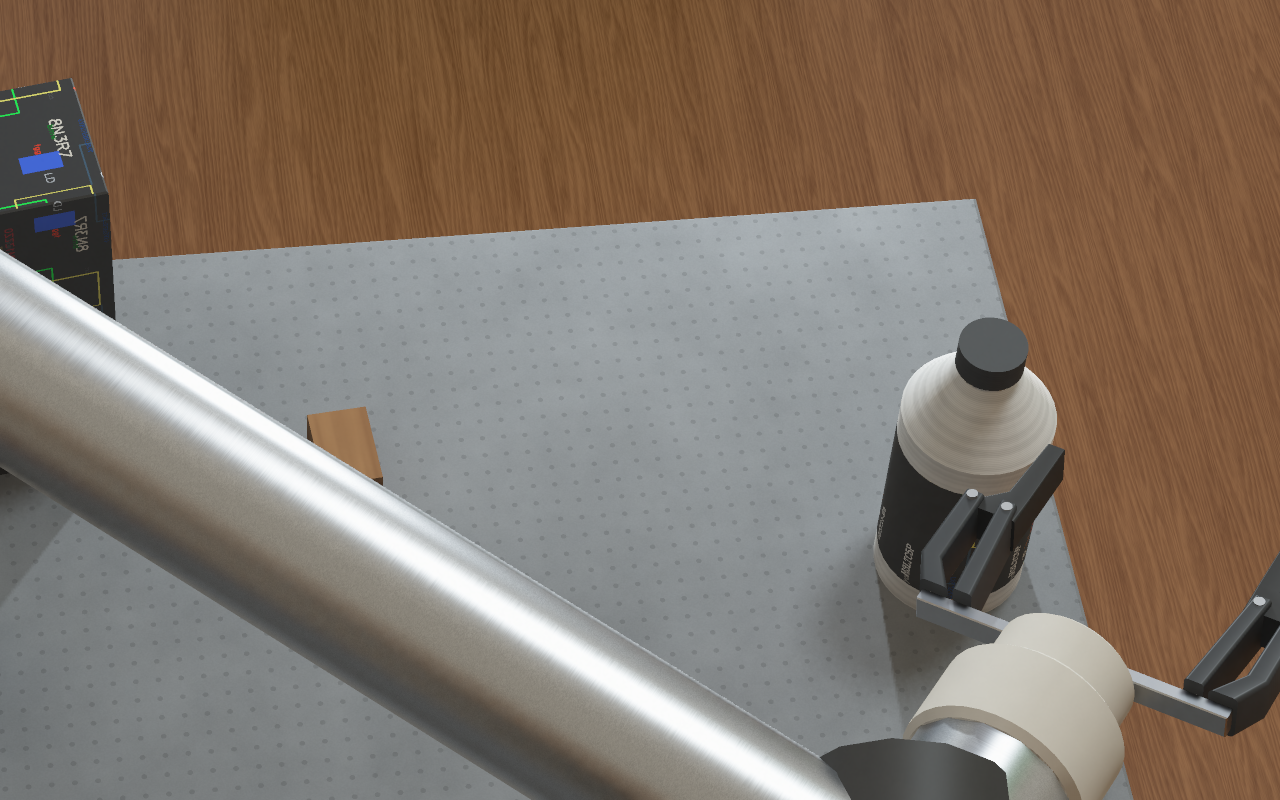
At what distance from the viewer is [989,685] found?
1.472 metres

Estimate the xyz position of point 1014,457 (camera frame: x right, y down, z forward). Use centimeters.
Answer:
(16.2, 2.5, 173.9)

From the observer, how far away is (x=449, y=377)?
6.197ft

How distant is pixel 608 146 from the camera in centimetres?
321.2

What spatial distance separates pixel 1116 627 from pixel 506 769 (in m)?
1.568

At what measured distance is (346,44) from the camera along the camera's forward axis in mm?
3261

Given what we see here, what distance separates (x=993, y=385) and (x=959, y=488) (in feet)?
0.177

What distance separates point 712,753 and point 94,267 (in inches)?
17.80

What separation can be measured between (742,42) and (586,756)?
191.7 cm

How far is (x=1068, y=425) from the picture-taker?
3069mm

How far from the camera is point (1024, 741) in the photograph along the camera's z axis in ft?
4.782

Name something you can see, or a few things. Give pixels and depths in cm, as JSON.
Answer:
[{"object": "bottle", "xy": [959, 448], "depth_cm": 173.6}]

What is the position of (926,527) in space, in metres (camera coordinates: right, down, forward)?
(0.126, 0.056, 1.777)

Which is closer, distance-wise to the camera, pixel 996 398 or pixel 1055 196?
pixel 996 398

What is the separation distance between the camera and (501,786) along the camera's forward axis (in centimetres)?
175.2

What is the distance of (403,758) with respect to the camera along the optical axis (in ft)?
5.764

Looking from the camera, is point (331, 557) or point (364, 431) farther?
point (364, 431)
